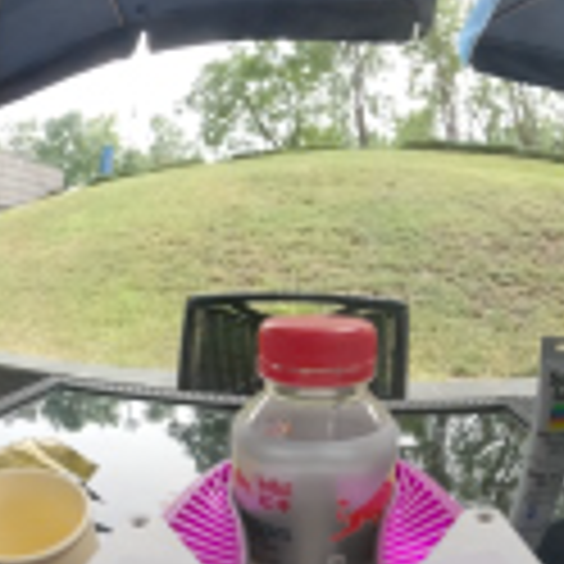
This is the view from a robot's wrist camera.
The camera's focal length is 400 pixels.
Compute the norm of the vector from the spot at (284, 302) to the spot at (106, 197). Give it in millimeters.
Around 4334 mm.
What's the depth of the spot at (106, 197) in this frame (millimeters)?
Around 4484 mm.
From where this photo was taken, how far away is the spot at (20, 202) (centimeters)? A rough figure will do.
Around 462 cm.
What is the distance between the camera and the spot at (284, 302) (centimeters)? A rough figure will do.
Around 89 cm.
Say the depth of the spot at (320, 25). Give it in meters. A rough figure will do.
Around 1.44 m.
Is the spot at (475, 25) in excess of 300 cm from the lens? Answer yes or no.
No.
